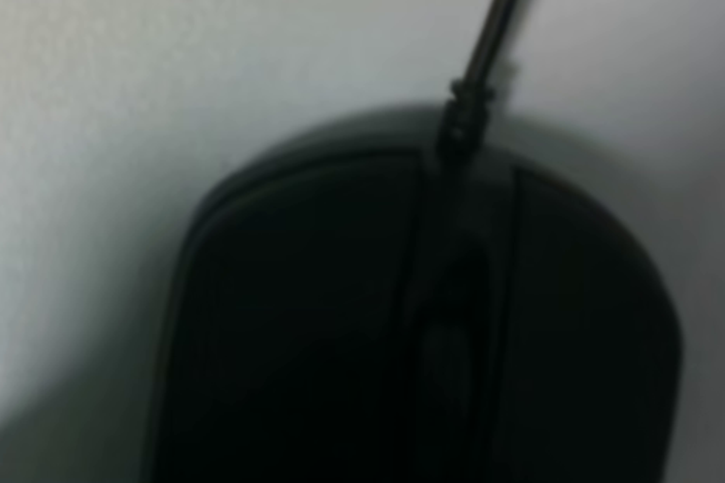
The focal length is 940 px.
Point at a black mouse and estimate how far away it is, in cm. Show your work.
Location: (413, 412)
Edge pixels: (166, 330), (674, 405)
Span in pixels = √((674 - 166)² + (405 - 330)²) = 514 px
True span ≈ 5.6 cm
Depth = focal length · true span / span in pixels = 940 · 5.6 / 514 = 10.2 cm
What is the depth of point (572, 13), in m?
0.110
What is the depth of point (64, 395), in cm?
13.0
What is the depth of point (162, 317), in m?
0.125
